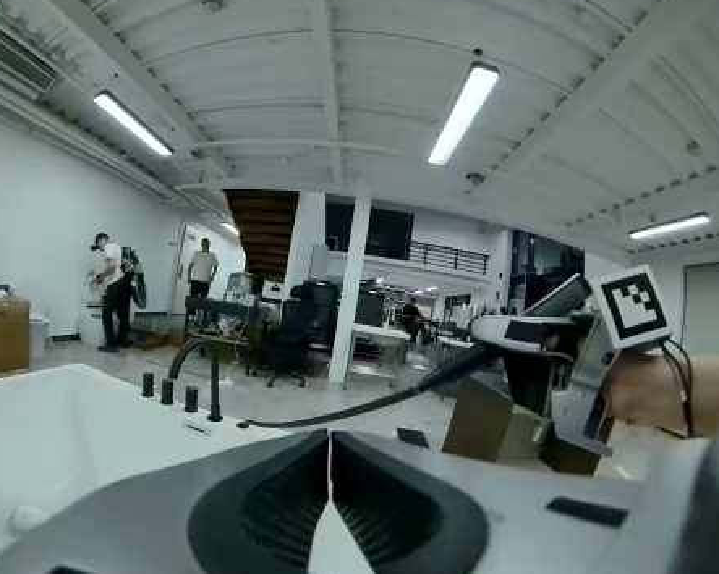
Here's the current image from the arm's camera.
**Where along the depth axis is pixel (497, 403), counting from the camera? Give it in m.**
That's 0.97 m.

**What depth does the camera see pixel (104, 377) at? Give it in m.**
It's roughly 0.65 m from the lens.

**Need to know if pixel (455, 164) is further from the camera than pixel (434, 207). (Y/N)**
N

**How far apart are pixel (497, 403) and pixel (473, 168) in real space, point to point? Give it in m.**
2.77 m

